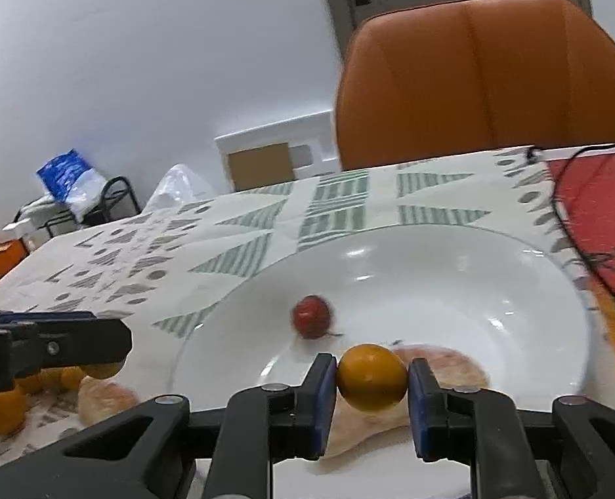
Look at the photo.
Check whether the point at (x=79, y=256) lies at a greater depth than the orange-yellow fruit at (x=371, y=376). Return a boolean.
true
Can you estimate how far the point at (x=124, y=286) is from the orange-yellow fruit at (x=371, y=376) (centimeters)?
Looks like 37.1 cm.
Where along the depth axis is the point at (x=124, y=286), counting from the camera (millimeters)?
Roughly 444 mm.
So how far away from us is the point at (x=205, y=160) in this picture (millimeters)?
1931 mm, roughly.
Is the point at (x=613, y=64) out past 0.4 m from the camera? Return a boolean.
true
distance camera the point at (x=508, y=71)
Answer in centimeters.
It's roughly 69.3 cm from the lens.
